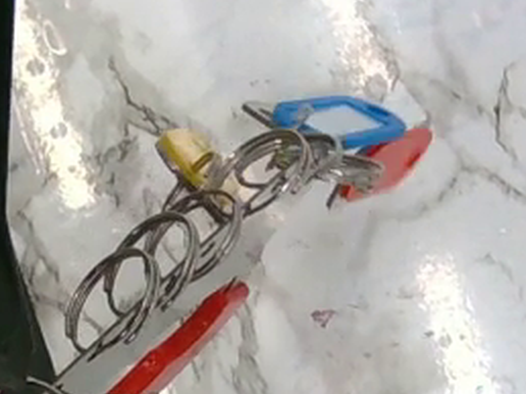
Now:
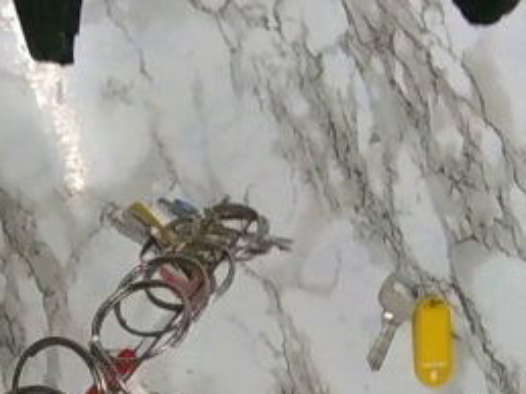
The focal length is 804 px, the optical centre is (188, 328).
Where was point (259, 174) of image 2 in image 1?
[524, 47]
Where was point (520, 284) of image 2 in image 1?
out of view
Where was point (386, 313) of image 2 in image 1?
out of view
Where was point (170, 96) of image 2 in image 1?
out of view
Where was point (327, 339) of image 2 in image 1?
out of view
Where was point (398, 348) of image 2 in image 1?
out of view
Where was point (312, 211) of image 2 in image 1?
out of view
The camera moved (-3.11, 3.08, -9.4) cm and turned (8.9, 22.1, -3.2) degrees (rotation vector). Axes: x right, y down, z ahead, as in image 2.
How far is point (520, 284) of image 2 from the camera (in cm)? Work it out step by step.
Match in image 1: out of view, so can't triangulate
Depth ≈ 45.3 cm
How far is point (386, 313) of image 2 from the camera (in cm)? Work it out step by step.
Match in image 1: out of view, so can't triangulate
Depth ≈ 43.1 cm
